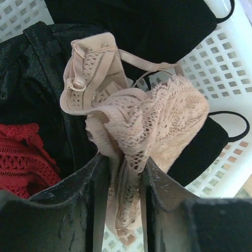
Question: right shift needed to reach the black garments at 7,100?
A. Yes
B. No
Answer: B.

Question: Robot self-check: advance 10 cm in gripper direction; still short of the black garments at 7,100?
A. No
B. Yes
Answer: A.

